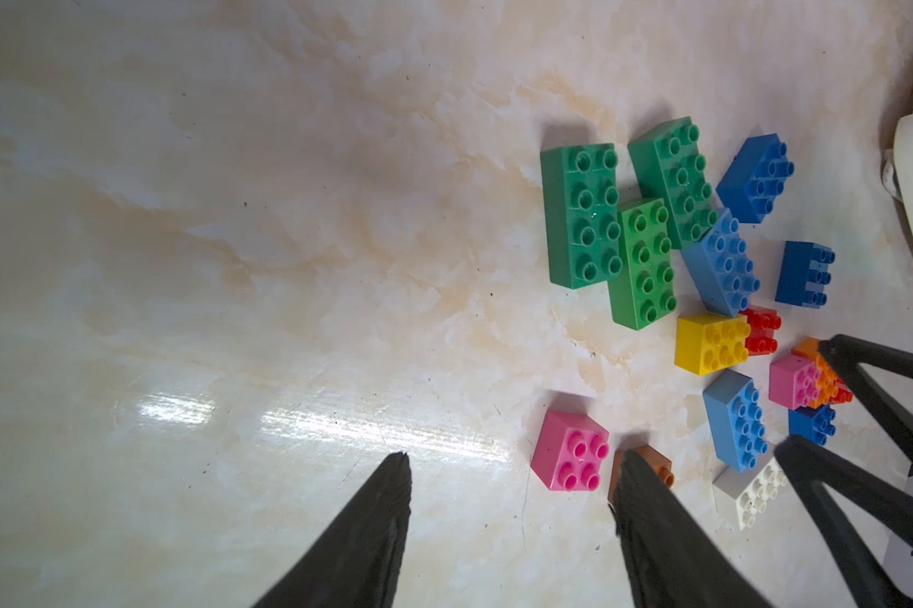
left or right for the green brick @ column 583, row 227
Right

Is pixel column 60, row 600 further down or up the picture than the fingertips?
Down

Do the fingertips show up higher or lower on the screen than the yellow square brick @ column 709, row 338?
Lower

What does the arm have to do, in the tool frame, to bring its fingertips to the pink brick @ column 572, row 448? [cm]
Right 3.2 centimetres, down 6.8 centimetres, forward 6.2 centimetres

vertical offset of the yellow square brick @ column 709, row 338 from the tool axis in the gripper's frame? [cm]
Down 5.1 centimetres

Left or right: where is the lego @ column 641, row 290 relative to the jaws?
Right

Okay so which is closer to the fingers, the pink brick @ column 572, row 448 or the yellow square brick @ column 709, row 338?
The pink brick

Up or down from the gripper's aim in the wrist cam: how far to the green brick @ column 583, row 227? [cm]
Up 2.9 centimetres

